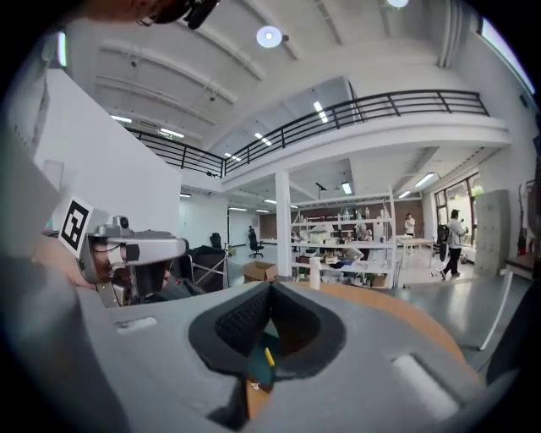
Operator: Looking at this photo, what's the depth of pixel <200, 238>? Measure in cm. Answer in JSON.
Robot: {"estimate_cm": 448.7}
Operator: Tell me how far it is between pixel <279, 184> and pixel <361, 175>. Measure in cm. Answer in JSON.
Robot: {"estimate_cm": 260.0}
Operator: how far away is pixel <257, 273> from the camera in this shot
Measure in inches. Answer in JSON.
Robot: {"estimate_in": 94.3}
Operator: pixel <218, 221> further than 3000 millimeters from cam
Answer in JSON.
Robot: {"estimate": true}
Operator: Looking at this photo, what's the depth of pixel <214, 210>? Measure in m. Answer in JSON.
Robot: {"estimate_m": 5.045}
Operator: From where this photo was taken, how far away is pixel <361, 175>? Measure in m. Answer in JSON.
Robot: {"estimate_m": 3.256}
